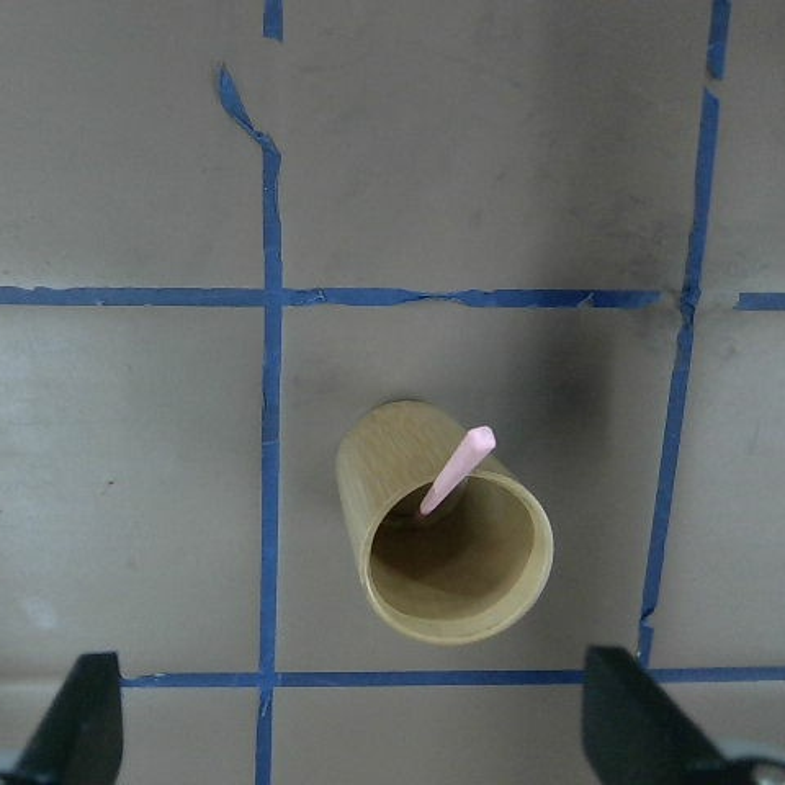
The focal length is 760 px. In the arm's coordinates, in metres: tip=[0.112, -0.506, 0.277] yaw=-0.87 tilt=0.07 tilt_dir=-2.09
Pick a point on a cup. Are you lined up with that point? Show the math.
Cup: at (448, 576)
Where the gripper would land: (301, 415)
Offset right in the picture ≈ 0.071 m
Offset up in the picture ≈ -0.069 m
Picture right, in the arm's axes = (cos(yaw), sin(yaw)) = (cos(-0.87), sin(-0.87)) = (0.645, -0.764)
Picture up, in the arm's axes = (-sin(yaw), cos(yaw)) = (0.764, 0.645)
Move = offset right * picture right + offset up * picture up = 0.071 * (0.645, -0.764) + (-0.069) * (0.764, 0.645) = (-0.007, -0.099) m
Target = tip + move = (0.112, -0.506) + (-0.007, -0.099) = (0.105, -0.605) m
Distance to move = sqrt((-0.007)^2 + (-0.099)^2) = 0.099 m
Lined up (within 0.02 m)? 0.099 >= 0.02, so no
